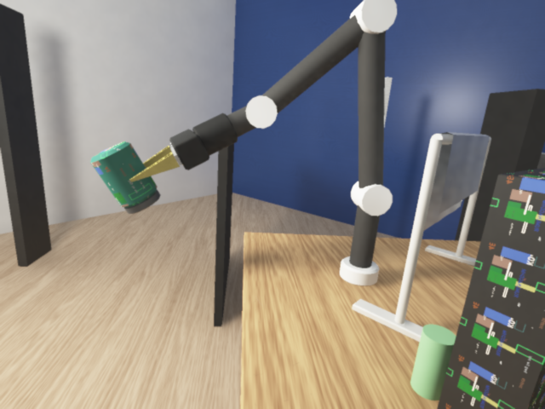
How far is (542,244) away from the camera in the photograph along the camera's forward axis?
0.219 metres

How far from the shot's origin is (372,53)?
55.8 centimetres

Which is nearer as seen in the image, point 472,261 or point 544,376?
point 544,376

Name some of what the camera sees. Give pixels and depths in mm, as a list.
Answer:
- cylinder [432, 361]: 387 mm
- jar [120, 175]: 563 mm

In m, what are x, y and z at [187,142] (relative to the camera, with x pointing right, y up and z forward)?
(-0.150, 0.109, 0.560)

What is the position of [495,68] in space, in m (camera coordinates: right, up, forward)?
(1.549, 0.945, 2.205)

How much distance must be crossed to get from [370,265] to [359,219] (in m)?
0.105

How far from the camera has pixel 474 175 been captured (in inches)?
26.69

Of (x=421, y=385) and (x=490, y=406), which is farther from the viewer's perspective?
(x=421, y=385)

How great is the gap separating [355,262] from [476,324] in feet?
1.367

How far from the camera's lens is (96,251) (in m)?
2.113

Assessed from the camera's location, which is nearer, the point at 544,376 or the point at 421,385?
the point at 544,376

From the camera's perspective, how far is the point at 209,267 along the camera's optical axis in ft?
6.620

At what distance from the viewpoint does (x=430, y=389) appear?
0.395 metres

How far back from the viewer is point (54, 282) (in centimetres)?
171.7

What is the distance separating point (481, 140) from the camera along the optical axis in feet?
2.150

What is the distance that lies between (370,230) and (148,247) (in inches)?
76.21

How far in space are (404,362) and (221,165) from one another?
38.16 inches
